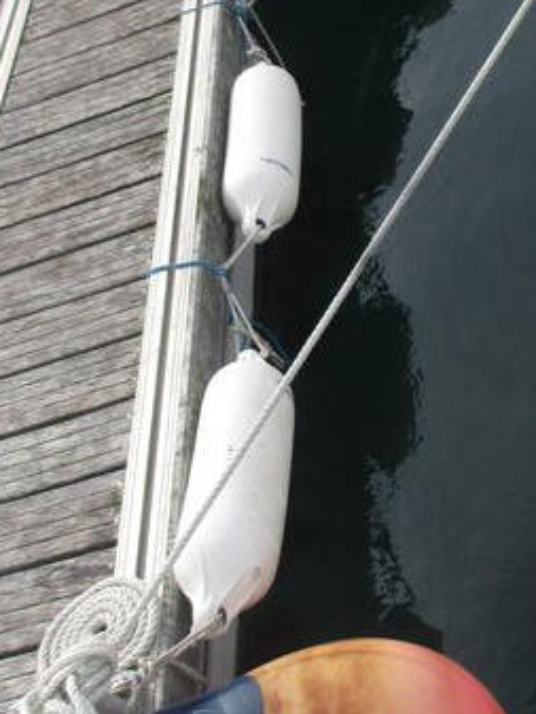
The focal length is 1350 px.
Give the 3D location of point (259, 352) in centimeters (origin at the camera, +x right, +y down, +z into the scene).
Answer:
(-3, -2, 495)

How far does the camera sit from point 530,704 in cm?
443

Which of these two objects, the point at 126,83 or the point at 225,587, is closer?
the point at 225,587

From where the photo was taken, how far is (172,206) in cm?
542

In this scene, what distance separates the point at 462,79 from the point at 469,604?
3.13m

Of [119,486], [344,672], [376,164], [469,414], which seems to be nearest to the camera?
[344,672]

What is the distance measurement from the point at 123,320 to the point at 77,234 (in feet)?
2.23

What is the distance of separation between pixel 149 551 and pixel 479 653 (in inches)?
47.7

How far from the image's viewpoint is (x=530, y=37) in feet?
22.3

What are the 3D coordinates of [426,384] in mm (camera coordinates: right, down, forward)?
(660, 113, 5584)

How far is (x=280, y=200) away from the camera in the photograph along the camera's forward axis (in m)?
5.39

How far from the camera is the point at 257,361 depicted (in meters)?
4.60

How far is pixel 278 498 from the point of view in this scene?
428 centimetres

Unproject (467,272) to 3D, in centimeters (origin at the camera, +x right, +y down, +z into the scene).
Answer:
(88, -37, 589)

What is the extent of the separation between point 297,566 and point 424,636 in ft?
2.23

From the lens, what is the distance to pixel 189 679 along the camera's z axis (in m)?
4.13

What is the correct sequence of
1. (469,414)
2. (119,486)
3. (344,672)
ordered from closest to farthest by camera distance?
(344,672) → (119,486) → (469,414)

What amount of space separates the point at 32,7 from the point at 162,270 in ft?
8.51

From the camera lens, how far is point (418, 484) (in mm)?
5254

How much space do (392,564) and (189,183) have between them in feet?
5.61

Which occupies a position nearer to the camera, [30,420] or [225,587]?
[225,587]

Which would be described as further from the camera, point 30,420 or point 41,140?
point 41,140

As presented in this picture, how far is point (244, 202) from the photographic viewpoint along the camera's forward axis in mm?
5346
